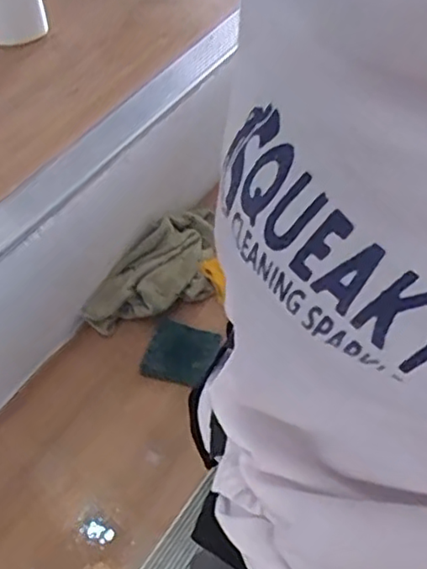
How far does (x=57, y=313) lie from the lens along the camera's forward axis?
26.18 inches

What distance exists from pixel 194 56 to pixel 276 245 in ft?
1.88

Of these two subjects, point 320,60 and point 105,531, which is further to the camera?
point 105,531

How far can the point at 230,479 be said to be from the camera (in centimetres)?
35.2

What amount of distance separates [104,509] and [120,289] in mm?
232

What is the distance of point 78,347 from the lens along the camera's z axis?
0.71 meters

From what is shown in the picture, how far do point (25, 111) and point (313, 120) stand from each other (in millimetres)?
548

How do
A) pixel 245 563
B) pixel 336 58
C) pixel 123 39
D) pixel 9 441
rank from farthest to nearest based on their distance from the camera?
1. pixel 123 39
2. pixel 9 441
3. pixel 245 563
4. pixel 336 58

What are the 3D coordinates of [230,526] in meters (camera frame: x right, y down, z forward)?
(0.009, 0.130, 0.339)

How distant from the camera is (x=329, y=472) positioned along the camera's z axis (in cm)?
25.4

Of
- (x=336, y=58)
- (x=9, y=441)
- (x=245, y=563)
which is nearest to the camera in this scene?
(x=336, y=58)

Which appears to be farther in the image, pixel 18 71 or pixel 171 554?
pixel 18 71

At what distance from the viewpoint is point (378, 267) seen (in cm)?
15.2

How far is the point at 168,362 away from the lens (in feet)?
2.24

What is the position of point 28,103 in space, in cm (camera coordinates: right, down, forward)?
(-20.2, -19.8, 64.4)

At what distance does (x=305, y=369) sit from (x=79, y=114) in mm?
491

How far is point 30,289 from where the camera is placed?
1.946ft

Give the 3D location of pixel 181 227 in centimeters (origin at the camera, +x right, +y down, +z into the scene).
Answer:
(-4.0, -7.1, 75.6)

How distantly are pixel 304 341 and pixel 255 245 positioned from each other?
0.132 ft

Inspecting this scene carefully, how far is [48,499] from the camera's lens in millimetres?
620

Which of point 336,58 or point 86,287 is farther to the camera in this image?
point 86,287

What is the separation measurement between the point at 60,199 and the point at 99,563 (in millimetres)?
346

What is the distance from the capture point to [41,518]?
0.61 meters
